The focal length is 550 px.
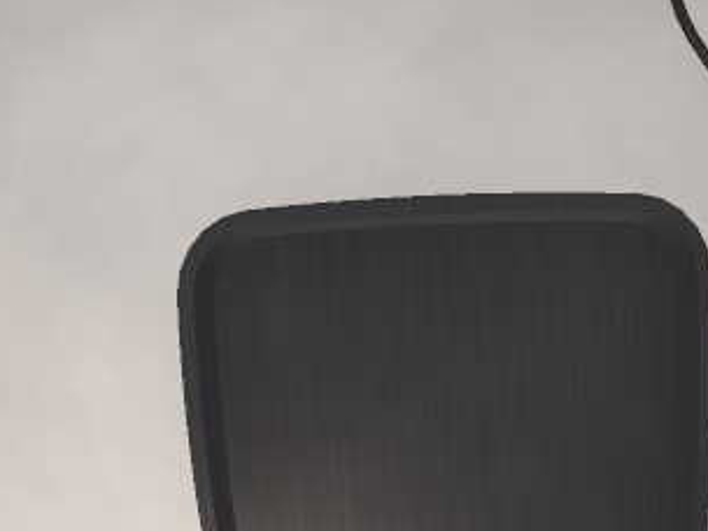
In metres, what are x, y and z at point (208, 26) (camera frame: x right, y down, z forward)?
(-0.047, -0.075, 0.161)

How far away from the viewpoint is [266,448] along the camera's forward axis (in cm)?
14.2

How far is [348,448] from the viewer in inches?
5.49

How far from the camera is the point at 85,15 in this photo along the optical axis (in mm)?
169

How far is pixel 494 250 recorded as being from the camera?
139 millimetres

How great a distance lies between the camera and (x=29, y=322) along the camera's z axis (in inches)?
6.30

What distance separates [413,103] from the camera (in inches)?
5.88

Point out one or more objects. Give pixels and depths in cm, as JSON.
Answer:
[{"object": "tray", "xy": [455, 455], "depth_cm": 13.6}]

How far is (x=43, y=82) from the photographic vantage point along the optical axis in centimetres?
16.8

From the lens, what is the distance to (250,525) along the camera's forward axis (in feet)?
0.463
